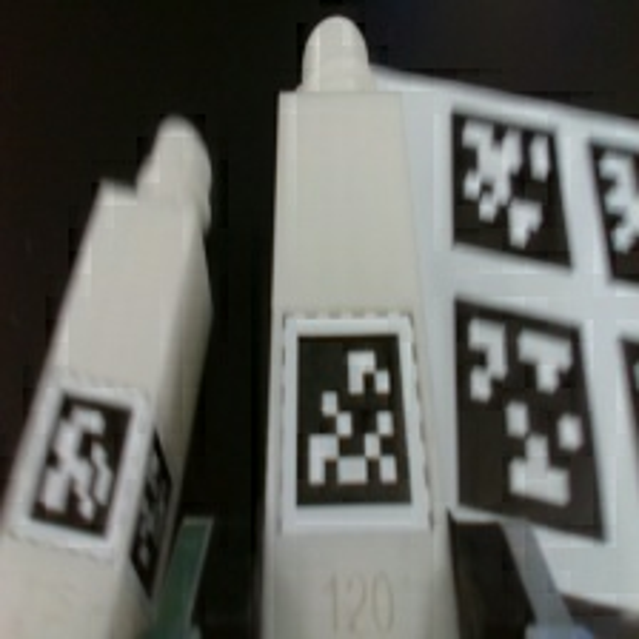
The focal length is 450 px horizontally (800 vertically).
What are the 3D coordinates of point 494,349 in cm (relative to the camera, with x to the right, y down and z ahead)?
(6.3, 0.7, 16.6)

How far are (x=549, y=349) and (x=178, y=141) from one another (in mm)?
141

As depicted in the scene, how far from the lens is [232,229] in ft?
0.593

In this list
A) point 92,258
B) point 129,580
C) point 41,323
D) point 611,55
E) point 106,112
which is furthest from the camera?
point 611,55

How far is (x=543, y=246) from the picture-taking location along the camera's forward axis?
7.22 inches

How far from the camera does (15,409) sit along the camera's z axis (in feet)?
0.493

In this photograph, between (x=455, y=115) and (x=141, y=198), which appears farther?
(x=455, y=115)

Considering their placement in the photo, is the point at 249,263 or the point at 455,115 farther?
the point at 455,115

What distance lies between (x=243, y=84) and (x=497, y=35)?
13.0cm

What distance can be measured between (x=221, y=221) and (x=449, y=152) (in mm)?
101

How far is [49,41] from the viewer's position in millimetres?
216

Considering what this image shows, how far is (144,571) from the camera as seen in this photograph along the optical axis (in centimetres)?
12.0

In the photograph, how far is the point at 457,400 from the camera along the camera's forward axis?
15.8 cm

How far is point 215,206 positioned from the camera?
18.4 cm

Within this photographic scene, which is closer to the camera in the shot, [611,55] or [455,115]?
[455,115]

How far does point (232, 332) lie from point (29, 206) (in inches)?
3.53

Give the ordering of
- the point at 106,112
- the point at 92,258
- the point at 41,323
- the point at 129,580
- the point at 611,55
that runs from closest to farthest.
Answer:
1. the point at 129,580
2. the point at 92,258
3. the point at 41,323
4. the point at 106,112
5. the point at 611,55

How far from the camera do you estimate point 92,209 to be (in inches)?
7.13

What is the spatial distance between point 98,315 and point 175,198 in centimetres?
3.2

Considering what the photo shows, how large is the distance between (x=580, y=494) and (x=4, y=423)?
190 mm

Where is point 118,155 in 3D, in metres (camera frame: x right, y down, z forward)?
(-0.087, -0.038, 0.192)

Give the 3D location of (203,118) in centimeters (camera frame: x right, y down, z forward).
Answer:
(-5.4, -4.9, 20.2)

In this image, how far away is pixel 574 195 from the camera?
0.194 metres
